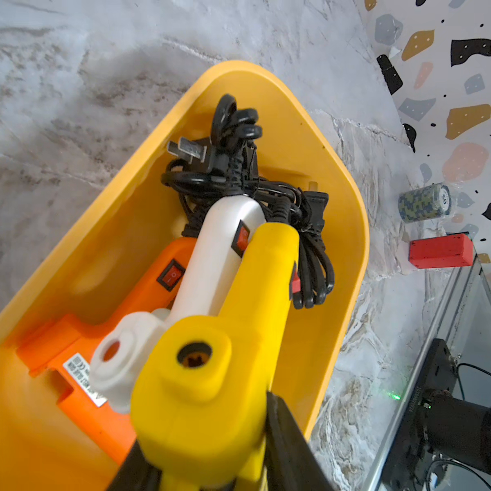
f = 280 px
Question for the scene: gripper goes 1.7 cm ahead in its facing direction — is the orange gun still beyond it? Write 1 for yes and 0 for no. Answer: 1
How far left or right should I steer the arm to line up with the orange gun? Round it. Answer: Probably 8 cm left.
